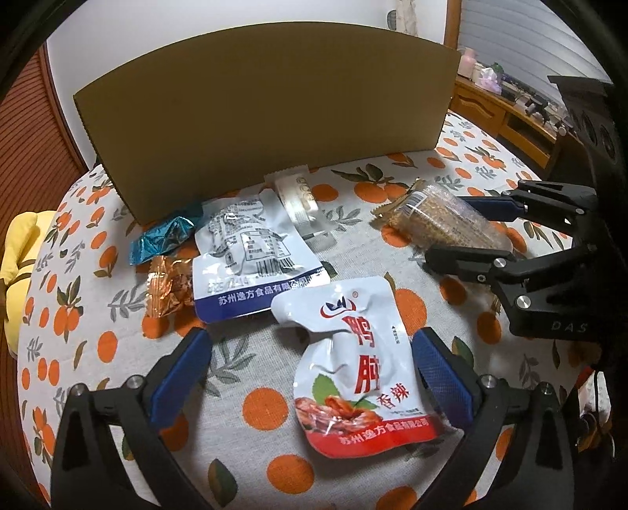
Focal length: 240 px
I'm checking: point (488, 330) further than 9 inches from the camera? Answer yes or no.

No.

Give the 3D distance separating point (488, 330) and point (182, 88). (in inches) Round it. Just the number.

9

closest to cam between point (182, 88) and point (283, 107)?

point (182, 88)

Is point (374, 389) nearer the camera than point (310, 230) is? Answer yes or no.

Yes.

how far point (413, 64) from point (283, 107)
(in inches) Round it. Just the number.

4

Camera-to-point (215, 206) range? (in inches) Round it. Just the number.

6

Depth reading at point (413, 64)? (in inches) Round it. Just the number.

5

